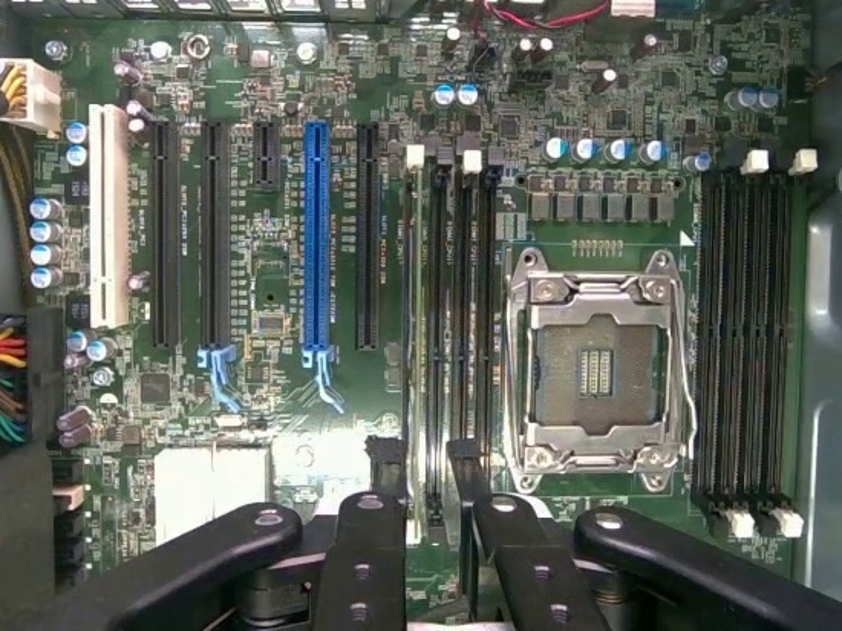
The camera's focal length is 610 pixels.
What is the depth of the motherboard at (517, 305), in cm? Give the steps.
Real size ≈ 30.4 cm
Edges: (68, 323), (801, 294)
Size in pixels = √((801 - 68)² + (323 - 294)²) = 734 px
Depth = focal length · real size / size in pixels = 610 · 30.4 / 734 = 25.3 cm
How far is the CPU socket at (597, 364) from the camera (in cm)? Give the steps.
Real size ≈ 8.3 cm
Edges: (597, 274), (599, 473)
Size in pixels = √((599 - 597)² + (473 - 274)²) = 199 px
Depth = focal length · real size / size in pixels = 610 · 8.3 / 199 = 25.4 cm
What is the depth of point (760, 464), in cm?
25.5
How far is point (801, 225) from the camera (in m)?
0.252
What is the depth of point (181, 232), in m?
0.244
